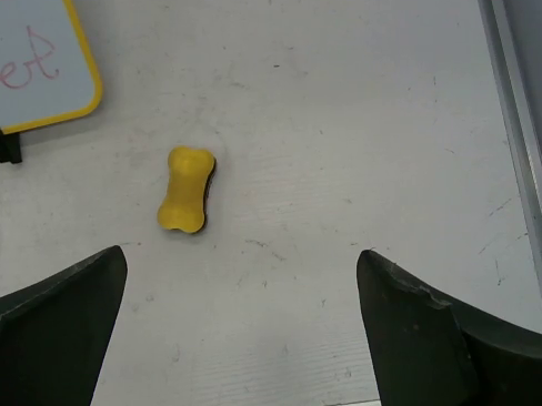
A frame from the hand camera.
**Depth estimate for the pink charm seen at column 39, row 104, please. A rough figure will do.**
pink charm not visible

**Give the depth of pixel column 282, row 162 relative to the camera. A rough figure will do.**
39cm

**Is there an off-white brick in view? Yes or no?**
no

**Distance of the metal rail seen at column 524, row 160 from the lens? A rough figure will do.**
39cm

